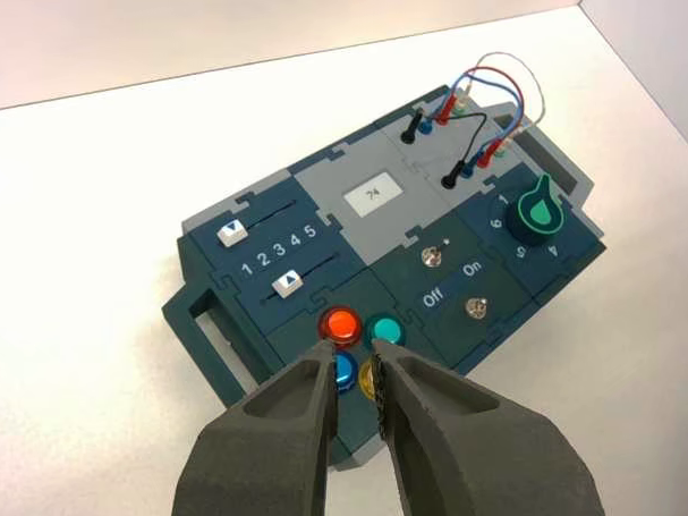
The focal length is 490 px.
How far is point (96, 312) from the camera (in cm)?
41.9
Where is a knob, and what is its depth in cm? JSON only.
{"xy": [534, 212], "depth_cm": 41.5}
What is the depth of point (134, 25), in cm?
54.3
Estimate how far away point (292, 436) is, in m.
0.081
